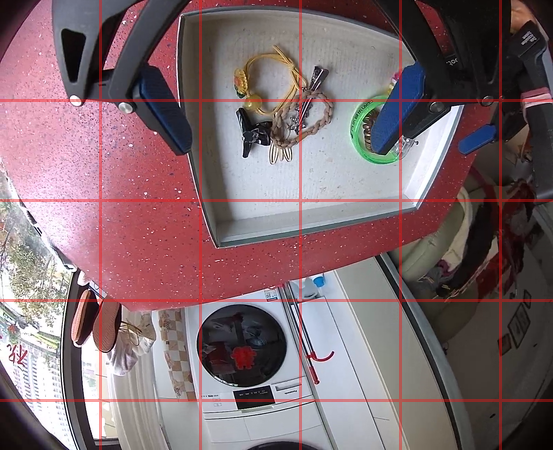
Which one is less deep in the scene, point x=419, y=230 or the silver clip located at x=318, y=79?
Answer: the silver clip located at x=318, y=79
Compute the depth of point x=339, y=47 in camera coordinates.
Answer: around 13.1 cm
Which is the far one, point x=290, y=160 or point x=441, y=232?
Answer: point x=441, y=232
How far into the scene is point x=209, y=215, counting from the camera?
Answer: around 18.9 cm
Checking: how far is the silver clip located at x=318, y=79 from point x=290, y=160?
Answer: around 8.2 cm
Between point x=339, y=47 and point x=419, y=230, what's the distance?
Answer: around 43.2 cm
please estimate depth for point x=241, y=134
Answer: around 16.9 cm
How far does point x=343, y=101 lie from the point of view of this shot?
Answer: around 16.9 cm
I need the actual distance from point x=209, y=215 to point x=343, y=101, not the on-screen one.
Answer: around 16.3 cm
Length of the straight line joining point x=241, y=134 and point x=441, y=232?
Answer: around 94.9 cm
